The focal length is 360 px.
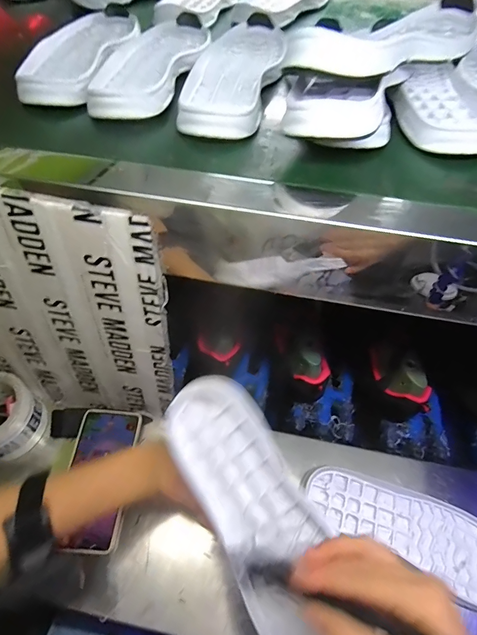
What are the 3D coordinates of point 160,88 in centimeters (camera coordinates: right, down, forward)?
(-8.0, -23.6, 37.2)

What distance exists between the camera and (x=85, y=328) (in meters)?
0.40

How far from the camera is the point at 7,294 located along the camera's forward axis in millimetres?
387

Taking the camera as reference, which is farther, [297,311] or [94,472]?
[297,311]

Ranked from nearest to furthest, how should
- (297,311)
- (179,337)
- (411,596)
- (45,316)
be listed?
1. (411,596)
2. (45,316)
3. (297,311)
4. (179,337)

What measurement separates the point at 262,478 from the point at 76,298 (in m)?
0.25

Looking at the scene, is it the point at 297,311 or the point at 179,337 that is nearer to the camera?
the point at 297,311

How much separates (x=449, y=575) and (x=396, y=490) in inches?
3.85

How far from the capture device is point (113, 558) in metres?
0.43

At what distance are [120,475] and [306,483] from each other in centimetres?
24.0

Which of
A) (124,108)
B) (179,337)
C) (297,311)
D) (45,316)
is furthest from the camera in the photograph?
(179,337)

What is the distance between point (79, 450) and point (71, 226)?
31.1 centimetres

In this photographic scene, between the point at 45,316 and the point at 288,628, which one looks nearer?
the point at 288,628

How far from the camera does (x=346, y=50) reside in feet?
0.93

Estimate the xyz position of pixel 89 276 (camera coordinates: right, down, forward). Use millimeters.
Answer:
(-140, -39, 342)

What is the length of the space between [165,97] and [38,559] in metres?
0.47

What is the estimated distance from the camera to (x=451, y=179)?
1.077ft

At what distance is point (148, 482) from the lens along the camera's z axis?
0.37 meters

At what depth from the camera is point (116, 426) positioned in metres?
0.50

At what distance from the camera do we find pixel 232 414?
33.6 cm

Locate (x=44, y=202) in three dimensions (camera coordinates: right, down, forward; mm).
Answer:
(-157, -93, 294)

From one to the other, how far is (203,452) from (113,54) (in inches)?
18.04

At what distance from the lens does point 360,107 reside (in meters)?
0.28
